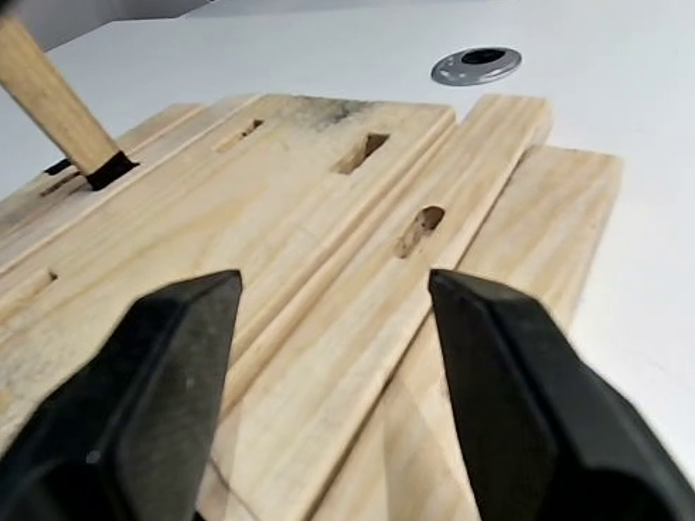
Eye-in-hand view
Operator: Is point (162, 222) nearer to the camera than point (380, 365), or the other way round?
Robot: point (380, 365)
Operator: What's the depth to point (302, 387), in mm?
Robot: 119
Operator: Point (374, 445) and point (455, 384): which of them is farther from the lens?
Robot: point (374, 445)
